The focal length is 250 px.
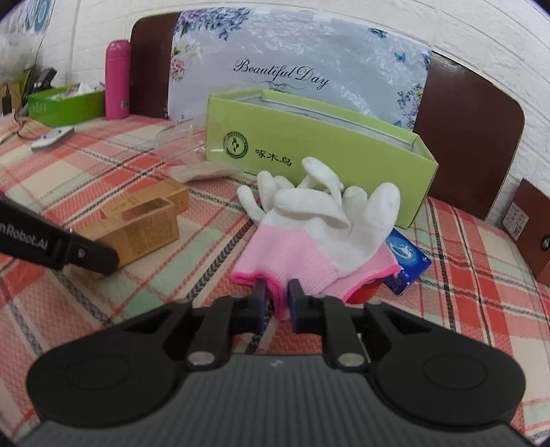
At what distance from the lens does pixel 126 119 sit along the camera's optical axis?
18.37 inches

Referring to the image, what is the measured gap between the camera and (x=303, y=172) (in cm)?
28.8

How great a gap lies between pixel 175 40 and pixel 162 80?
9.7 cm

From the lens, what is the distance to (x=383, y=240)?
176mm

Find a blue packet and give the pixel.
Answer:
(405, 261)

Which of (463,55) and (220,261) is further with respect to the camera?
(463,55)

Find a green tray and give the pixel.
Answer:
(62,103)

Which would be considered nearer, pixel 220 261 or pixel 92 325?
pixel 92 325

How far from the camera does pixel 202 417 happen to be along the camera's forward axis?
0.04 m

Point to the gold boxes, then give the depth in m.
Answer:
(144, 223), 0.166 m

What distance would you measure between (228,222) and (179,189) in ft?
0.18

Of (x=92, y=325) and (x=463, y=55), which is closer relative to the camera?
(x=92, y=325)

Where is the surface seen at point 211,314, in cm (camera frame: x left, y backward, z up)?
(2.1, -8.0, -3.1)

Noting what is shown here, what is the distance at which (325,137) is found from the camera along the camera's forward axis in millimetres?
256

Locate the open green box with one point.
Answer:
(309,144)

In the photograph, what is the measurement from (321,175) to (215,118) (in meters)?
0.16

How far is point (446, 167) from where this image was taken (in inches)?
14.23

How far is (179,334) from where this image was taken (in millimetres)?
70

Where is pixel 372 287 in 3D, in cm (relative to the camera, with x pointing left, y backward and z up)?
(-7.2, -17.7, -4.9)

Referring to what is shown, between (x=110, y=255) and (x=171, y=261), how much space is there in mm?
51

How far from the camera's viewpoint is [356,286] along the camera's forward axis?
0.16 metres
